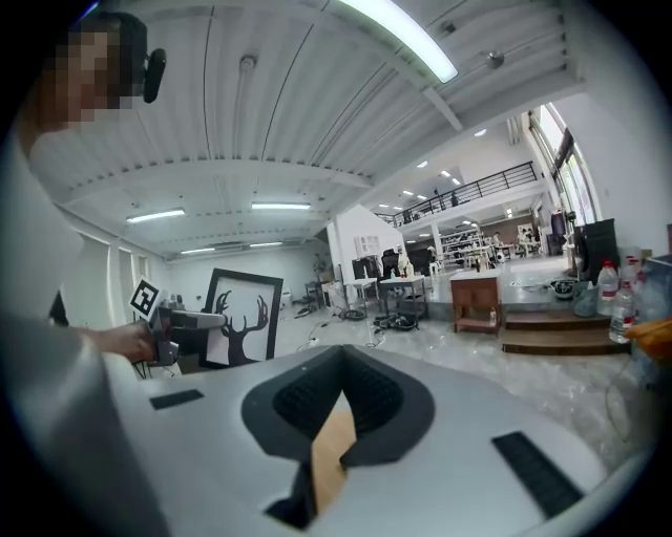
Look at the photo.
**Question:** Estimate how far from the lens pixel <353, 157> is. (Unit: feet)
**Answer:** 7.4 ft

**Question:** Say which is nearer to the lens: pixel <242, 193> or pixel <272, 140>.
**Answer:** pixel <272, 140>

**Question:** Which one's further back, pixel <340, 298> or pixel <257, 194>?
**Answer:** pixel <340, 298>

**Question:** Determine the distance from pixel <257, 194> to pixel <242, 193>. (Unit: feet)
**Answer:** 1.0 ft

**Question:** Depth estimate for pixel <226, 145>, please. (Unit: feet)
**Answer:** 4.5 ft

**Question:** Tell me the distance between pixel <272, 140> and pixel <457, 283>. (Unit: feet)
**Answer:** 9.7 ft

